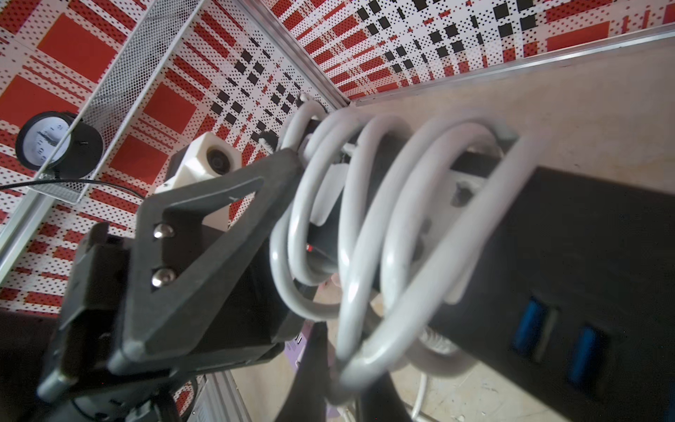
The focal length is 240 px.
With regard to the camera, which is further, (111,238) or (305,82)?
(305,82)

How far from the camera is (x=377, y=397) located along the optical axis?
0.197 feet

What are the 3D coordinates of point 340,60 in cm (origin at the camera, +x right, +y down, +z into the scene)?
(0.1, -35.1, 60.4)

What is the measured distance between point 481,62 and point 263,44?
0.501 metres

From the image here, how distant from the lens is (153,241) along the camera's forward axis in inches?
3.85

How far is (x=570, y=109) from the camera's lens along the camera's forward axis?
0.314 metres

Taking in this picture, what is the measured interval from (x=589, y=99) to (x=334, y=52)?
49.6 centimetres

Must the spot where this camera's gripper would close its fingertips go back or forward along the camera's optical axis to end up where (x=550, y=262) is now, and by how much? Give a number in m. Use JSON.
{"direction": "back", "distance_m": 0.042}

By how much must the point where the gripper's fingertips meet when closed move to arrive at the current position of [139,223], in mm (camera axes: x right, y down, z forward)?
(-90, -44, 9)

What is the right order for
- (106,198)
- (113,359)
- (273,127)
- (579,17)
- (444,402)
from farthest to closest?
(273,127), (106,198), (579,17), (444,402), (113,359)

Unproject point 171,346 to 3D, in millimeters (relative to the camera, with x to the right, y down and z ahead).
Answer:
(-60, 46, 84)

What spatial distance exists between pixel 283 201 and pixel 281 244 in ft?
0.051

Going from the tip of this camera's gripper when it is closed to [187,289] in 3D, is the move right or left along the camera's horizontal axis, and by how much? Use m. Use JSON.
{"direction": "left", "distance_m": 0.054}

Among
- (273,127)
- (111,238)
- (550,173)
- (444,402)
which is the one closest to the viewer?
(550,173)

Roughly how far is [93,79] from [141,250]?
0.535m

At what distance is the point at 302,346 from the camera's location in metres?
0.405

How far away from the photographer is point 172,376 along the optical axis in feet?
0.346

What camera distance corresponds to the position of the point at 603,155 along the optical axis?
10.72 inches

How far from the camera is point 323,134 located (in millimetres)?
94

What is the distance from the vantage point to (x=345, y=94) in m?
0.720

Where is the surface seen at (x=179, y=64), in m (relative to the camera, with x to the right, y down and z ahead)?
(-0.337, -0.281, 0.496)

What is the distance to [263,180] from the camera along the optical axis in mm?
98

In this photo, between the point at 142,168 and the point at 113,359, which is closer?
the point at 113,359

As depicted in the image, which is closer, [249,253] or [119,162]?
[249,253]

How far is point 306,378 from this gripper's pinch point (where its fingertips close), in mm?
32

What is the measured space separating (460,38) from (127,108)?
623 mm

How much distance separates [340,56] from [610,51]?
484 millimetres
